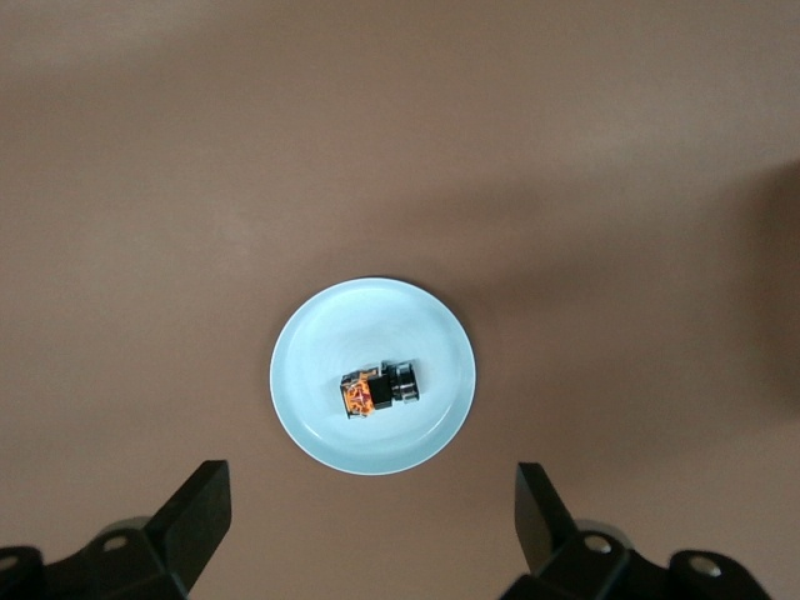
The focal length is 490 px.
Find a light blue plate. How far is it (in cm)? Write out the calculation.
Pixel: (359, 324)
Edges: (270, 376), (475, 376)
Size in pixels = 475 - 270 = 205 px
Actual size ≈ 18.4 cm
Distance = focal length · actual size / size in pixels = 490 · 18.4 / 205 = 44.0 cm
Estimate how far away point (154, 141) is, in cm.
40.7
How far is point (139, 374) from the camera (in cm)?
44.1
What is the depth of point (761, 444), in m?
0.488
